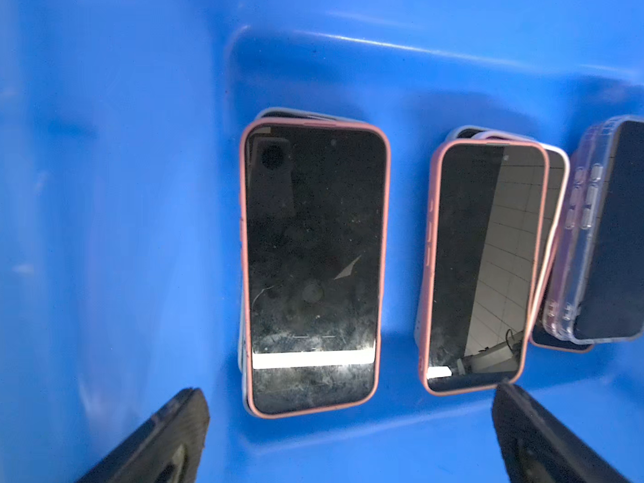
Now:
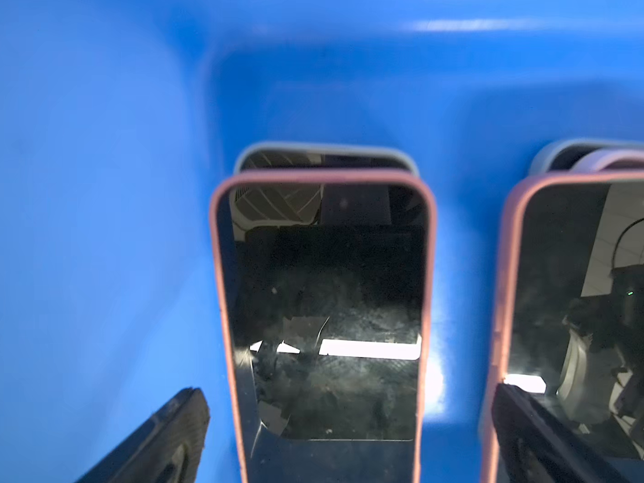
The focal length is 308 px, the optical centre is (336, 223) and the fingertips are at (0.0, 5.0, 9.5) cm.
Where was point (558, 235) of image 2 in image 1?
[461, 176]
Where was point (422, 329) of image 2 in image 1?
[381, 234]
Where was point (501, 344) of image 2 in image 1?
[431, 250]
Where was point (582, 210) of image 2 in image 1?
[473, 162]
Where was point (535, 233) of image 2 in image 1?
[449, 174]
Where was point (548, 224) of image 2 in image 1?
[456, 168]
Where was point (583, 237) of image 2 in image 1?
[474, 179]
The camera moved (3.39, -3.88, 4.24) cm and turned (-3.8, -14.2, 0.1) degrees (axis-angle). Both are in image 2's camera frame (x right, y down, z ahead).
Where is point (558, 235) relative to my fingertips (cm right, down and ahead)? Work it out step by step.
In image 1: (461, 176)
Lens distortion: small
Corrected for the turn = (461, 176) rotated by (3.8, 14.2, -0.1) degrees = (565, 146)
Parallax in y = 146 − 235 = -89 px
Pixels from centre = 146 − 223 = -77 px
Depth = (focal length × move down − pixels from centre × move ahead) ÷ parallax = (308 × (-3.88) − (-77) × 4.24) ÷ (-89) = (-1195.04 − (-326.48)) ÷ (-89) = -868.56 ÷ (-89) = 9.8 cm
Right of the camera = (x − centre x) × depth ÷ focal length = (558 − 336) × 9.8 ÷ 308 = 7.1 cm
Down from the camera = (y − centre y) × depth ÷ focal length = (235 − 223) × 9.8 ÷ 308 = 0.4 cm
Offset = (right, down, depth) − fingertips = (7.1, 0.4, 9.8) − (0.0, 5.0, 9.5) = (7.1, -4.6, 0.3) cm
If I closed now, would that point be between the fingertips? no
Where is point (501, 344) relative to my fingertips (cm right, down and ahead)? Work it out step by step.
In image 1: (431, 250)
Lens distortion: small
Corrected for the turn = (431, 250) rotated by (3.8, 14.2, -0.1) degrees = (523, 231)
Parallax in y = 231 − 344 = -113 px
Pixels from centre = 231 − 223 = 8 px
Depth = (focal length × move down − pixels from centre × move ahead) ÷ parallax = (308 × (-3.88) − 8 × 4.24) ÷ (-113) = (-1195.04 − 33.92) ÷ (-113) = -1228.96 ÷ (-113) = 10.9 cm
Right of the camera ≈ 5.8 cm
Down from the camera ≈ 4.0 cm
Offset = (right, down, depth) − fingertips = (5.8, 4.0, 10.9) − (0.0, 5.0, 9.5) = (5.8, -1.0, 1.4) cm
If I closed now, would that point be between the fingertips? no
